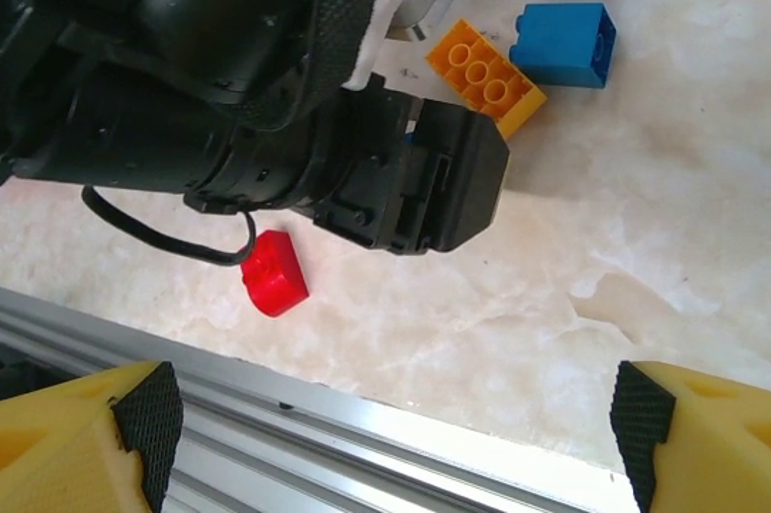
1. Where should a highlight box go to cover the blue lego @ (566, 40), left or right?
right
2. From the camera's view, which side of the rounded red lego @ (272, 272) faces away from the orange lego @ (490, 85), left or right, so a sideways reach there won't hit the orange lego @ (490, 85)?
left
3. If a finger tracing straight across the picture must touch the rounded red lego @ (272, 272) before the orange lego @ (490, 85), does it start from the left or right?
left
